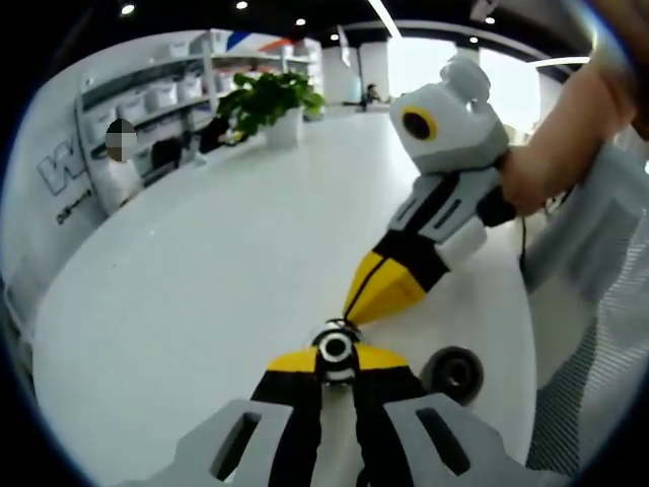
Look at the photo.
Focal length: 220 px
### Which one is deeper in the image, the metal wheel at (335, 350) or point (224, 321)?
point (224, 321)

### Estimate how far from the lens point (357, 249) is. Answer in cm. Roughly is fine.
22cm

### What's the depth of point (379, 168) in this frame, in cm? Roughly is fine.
40cm

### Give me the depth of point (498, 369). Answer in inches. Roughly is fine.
4in

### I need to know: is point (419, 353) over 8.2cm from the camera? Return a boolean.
true

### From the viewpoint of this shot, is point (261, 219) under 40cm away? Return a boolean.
true

